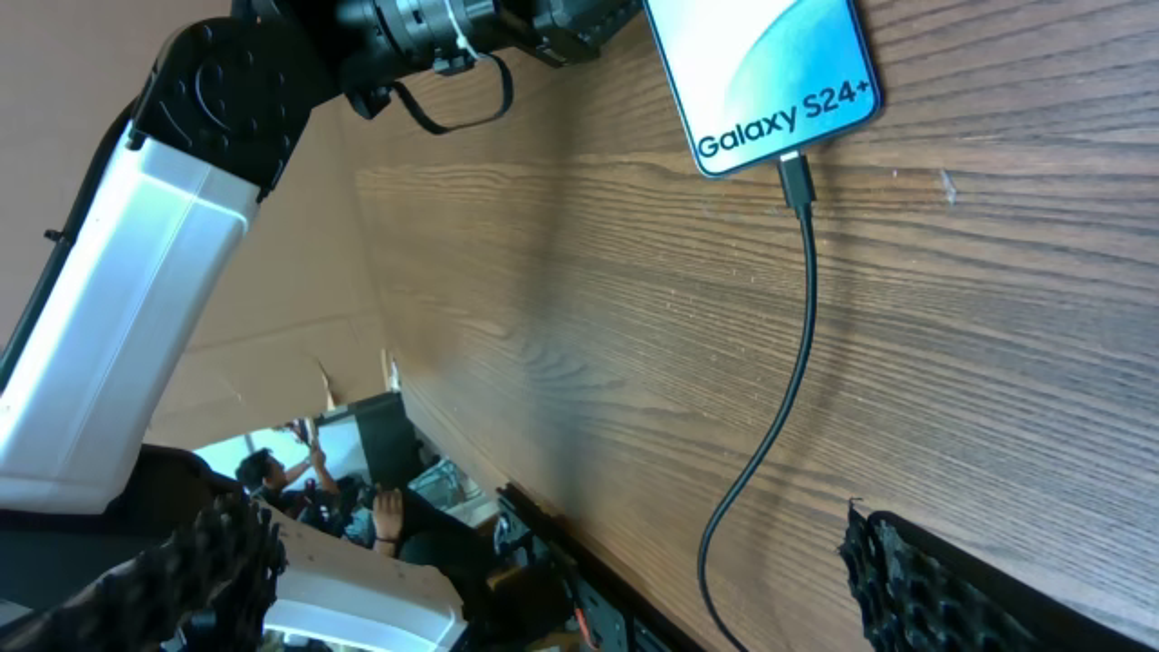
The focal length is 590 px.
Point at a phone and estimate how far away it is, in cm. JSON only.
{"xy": [766, 57], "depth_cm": 24.1}
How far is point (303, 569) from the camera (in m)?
0.373
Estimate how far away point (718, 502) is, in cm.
38.6
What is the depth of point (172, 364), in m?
0.282
